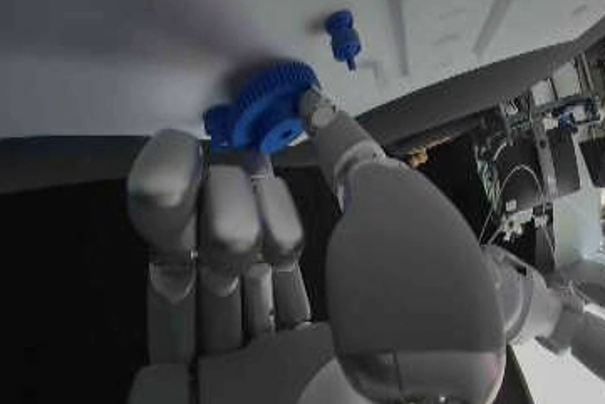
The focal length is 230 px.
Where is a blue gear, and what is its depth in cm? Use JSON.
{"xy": [263, 116], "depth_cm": 12.4}
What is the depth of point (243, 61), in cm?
10.3
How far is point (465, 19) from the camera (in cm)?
9.4
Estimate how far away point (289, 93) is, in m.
0.117
